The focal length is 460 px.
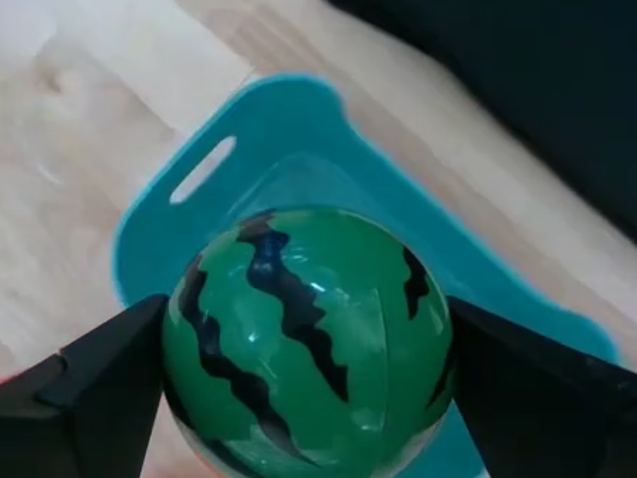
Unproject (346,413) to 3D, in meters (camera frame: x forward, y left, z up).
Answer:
(0.076, -0.004, -0.029)

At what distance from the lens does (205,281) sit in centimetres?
8.3

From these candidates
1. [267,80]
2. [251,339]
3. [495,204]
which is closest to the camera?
[251,339]

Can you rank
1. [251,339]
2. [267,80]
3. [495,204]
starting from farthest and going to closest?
[495,204], [267,80], [251,339]

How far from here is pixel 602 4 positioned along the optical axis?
19.6 centimetres

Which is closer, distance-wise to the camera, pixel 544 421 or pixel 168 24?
pixel 544 421

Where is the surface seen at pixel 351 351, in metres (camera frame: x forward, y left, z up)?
(0.076, -0.005, -0.018)

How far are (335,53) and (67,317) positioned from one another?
0.183 metres

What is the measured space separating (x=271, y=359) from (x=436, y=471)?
140 millimetres

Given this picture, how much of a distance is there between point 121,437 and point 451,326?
6.7cm

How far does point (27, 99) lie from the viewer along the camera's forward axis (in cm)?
22.6

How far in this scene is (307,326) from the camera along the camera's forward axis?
0.076 metres

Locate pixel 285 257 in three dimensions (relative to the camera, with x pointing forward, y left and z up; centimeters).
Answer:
(8.2, 0.6, -0.3)

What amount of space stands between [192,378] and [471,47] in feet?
0.587

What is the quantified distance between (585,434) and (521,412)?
1.3cm

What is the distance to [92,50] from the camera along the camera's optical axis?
0.738 feet

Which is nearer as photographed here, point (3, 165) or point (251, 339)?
point (251, 339)

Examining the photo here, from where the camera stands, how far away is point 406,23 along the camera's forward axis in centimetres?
20.2

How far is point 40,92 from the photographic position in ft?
0.740

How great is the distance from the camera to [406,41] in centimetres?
21.2

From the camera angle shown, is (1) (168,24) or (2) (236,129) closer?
(2) (236,129)

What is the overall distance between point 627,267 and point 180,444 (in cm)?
21.0

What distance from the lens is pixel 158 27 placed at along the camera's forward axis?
223 mm
